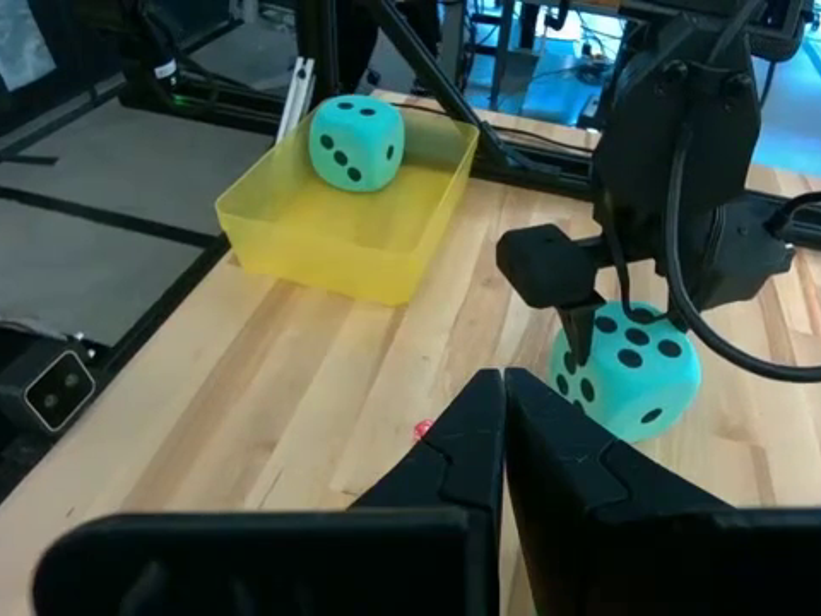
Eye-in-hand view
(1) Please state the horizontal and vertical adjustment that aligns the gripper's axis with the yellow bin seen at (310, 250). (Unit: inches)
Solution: 5 inches left; 3 inches down
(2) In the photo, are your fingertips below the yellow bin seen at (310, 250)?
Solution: yes
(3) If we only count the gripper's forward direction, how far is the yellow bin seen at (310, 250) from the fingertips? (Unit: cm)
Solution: 36 centimeters
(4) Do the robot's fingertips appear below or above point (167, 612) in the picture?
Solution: above
